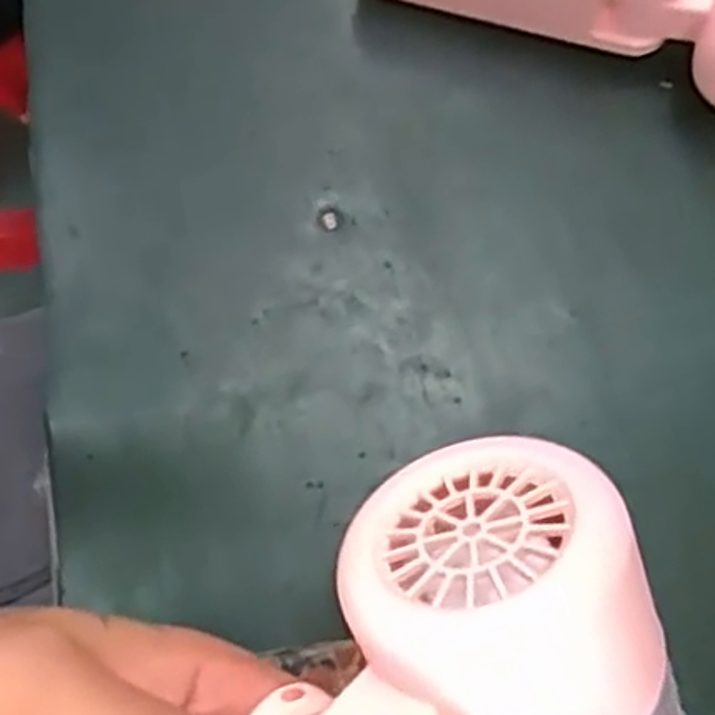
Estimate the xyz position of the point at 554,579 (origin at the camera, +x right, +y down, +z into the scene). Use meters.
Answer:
(0.035, 0.039, 0.180)

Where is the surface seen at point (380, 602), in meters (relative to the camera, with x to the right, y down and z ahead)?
(0.004, 0.046, 0.192)

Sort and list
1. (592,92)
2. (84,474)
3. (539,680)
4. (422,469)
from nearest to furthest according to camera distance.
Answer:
(539,680)
(422,469)
(84,474)
(592,92)

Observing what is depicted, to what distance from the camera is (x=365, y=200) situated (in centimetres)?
33.4

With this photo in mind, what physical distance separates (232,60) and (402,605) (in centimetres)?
21.7

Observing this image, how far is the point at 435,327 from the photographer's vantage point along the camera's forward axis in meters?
0.32

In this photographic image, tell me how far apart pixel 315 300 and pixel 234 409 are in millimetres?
43

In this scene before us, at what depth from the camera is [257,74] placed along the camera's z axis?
342 mm

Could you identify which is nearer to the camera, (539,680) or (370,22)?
(539,680)

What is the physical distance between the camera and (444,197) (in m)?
0.34

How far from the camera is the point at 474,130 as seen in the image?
1.136 feet

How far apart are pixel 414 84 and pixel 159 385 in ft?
0.44

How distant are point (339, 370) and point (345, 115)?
0.291 feet

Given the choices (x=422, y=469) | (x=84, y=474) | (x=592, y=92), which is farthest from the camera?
(x=592, y=92)

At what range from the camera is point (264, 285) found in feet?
1.07

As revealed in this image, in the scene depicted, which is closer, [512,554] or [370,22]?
[512,554]

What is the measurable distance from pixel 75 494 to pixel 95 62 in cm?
14.2

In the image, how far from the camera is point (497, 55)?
1.148 feet

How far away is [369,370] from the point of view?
1.043 ft

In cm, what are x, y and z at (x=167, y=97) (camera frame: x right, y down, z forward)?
(-6.3, -8.6, 33.9)

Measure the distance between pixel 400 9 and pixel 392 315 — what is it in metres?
0.11

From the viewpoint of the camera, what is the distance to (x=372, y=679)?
0.648 ft

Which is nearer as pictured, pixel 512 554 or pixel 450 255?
pixel 512 554
